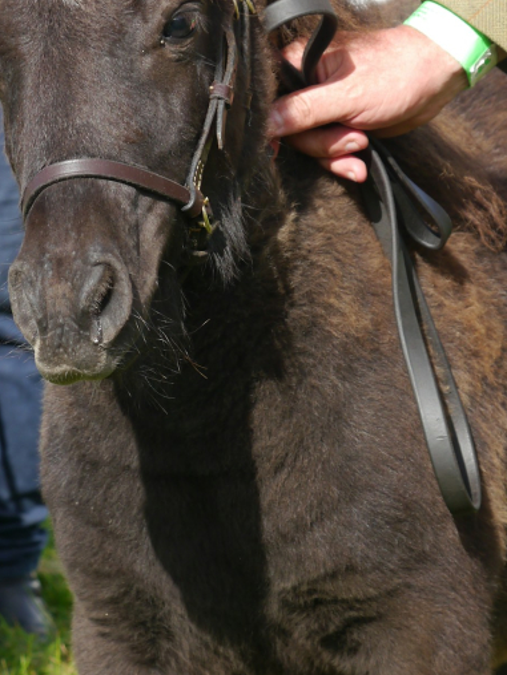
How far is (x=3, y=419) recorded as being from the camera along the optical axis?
4.23 meters

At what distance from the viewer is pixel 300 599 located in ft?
6.65

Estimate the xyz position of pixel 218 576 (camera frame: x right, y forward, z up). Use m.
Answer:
(-0.05, 2.04, -0.37)

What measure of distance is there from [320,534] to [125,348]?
1.65 feet

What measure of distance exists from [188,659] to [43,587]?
254 centimetres

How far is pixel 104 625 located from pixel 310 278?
664mm

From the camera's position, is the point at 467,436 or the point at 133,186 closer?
the point at 133,186

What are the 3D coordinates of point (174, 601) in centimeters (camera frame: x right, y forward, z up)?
(-12, 207, -42)

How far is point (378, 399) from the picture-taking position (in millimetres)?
2060

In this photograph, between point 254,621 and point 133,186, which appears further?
point 254,621

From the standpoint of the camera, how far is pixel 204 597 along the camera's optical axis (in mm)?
2056

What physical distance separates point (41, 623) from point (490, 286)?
7.63 ft

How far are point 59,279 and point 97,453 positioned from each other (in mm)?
543

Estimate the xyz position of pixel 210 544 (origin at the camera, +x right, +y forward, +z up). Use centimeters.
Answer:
(-7, 204, -32)

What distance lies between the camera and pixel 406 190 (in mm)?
2224

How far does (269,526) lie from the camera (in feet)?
6.61

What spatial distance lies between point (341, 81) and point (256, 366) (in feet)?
1.54

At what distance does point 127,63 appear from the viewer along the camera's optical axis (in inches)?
69.6

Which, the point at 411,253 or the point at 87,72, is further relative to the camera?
the point at 411,253

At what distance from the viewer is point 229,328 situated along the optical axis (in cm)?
206

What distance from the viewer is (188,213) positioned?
1.82 metres
